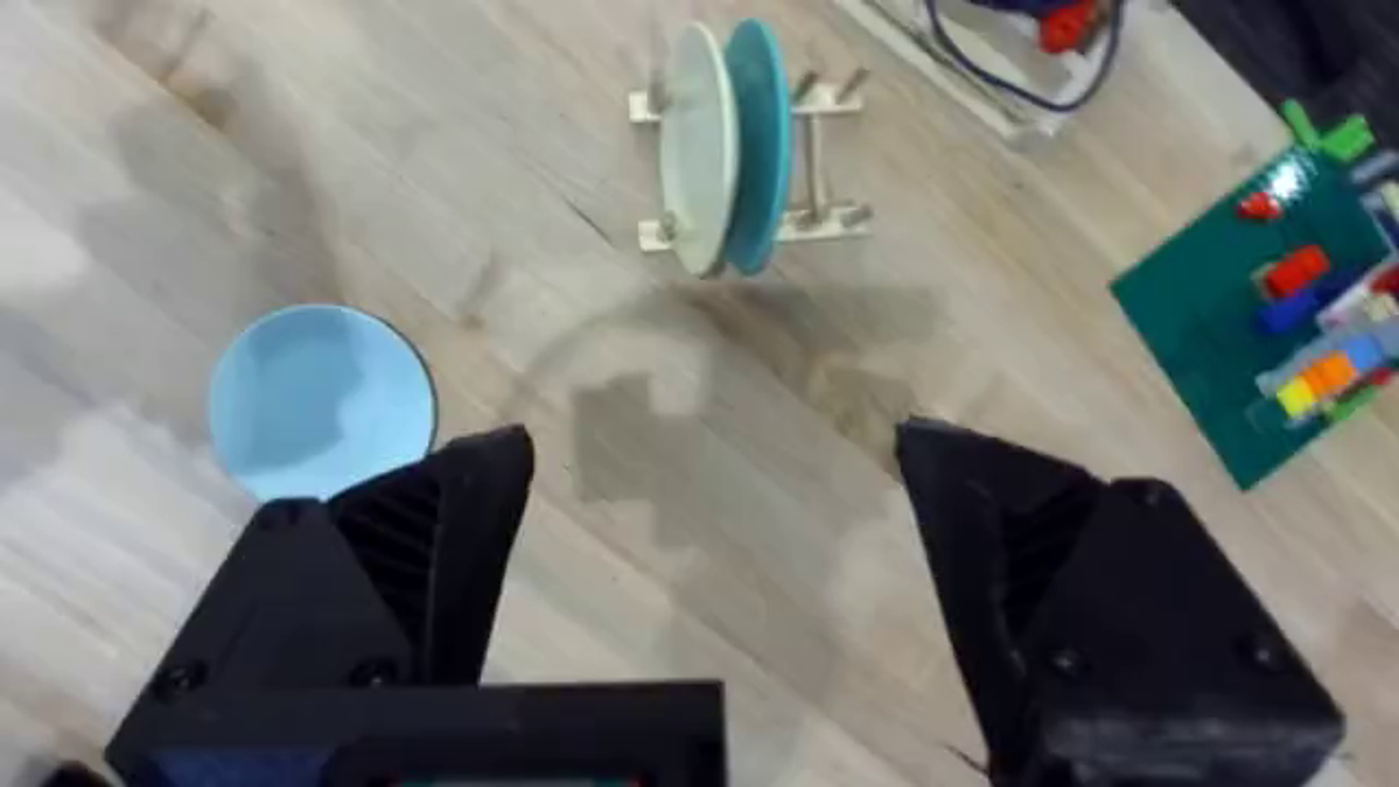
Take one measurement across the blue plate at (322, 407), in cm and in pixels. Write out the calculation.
Physical size ≈ 11.5 cm
Edges: (212, 441), (416, 356)
Apparent size = √((416 - 212)² + (441 - 356)²) = 221 px
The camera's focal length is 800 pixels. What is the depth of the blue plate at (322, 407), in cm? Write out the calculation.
Distance = focal length · physical size / apparent size = 800 · 11.5 / 221 = 41.6 cm
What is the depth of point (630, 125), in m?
0.44
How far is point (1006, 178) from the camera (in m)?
0.46
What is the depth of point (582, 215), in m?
0.44
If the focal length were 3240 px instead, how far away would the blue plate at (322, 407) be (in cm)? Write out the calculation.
Distance = focal length · physical size / apparent size = 3240 · 11.5 / 221 = 168.6 cm
